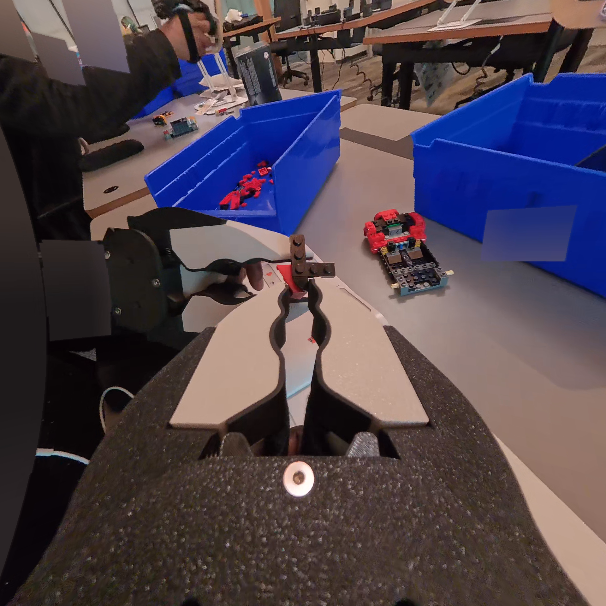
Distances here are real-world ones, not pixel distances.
d(pixel <349, 317>, pixel <558, 319>) = 24.6 centimetres
pixel <229, 196> observed depth = 48.2 centimetres
pixel <578, 397> depth from viewpoint = 18.7 centimetres
pixel <558, 319> depth (from camera) = 22.7 centimetres
